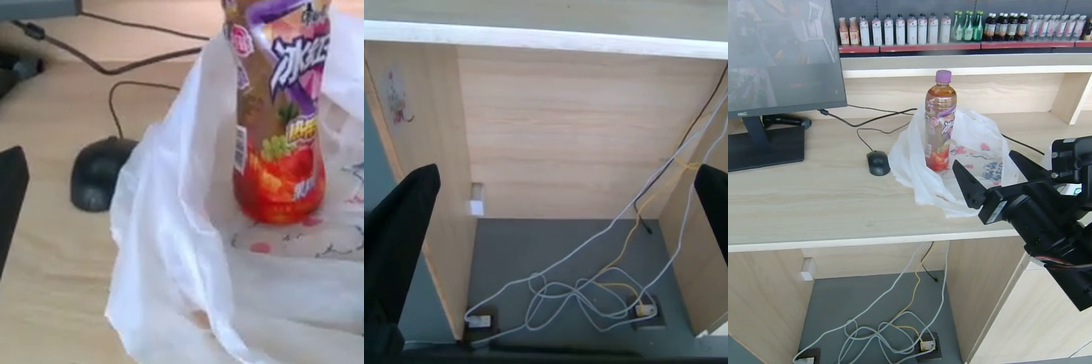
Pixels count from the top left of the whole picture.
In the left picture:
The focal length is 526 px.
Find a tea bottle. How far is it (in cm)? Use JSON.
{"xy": [280, 86], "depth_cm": 30.9}
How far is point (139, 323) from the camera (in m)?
0.26
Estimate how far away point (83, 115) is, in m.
0.56
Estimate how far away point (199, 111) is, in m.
0.33
